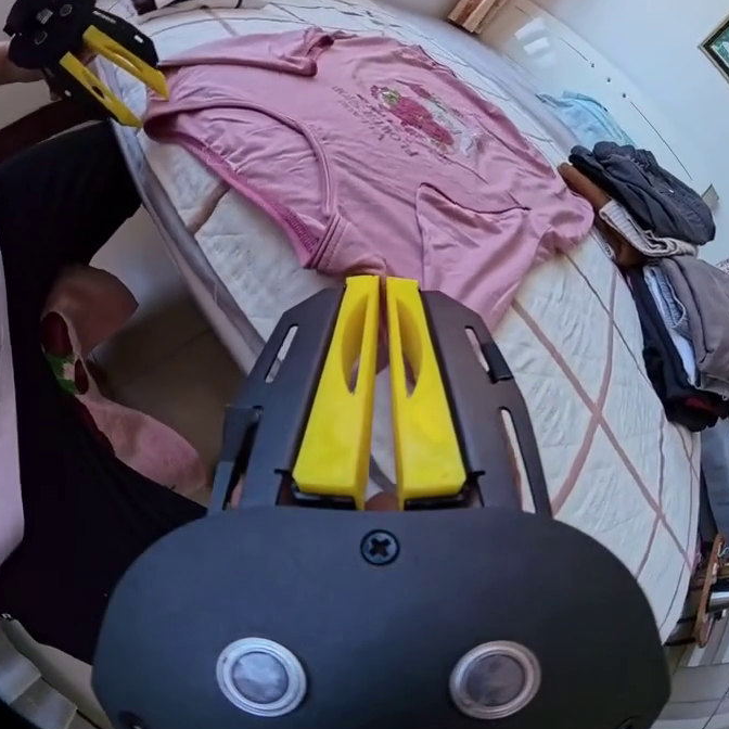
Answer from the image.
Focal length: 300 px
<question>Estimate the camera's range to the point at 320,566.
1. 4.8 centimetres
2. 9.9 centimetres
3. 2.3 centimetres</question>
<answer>1. 4.8 centimetres</answer>
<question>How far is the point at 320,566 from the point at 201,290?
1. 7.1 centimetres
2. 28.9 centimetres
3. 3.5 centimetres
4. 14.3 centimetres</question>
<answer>2. 28.9 centimetres</answer>
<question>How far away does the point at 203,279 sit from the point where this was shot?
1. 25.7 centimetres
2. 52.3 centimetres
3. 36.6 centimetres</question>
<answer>1. 25.7 centimetres</answer>
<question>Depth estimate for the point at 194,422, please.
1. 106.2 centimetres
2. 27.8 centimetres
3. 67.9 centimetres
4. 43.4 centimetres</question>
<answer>3. 67.9 centimetres</answer>
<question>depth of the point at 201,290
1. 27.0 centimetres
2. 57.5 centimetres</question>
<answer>1. 27.0 centimetres</answer>
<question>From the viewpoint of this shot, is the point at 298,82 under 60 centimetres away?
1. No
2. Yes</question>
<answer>2. Yes</answer>
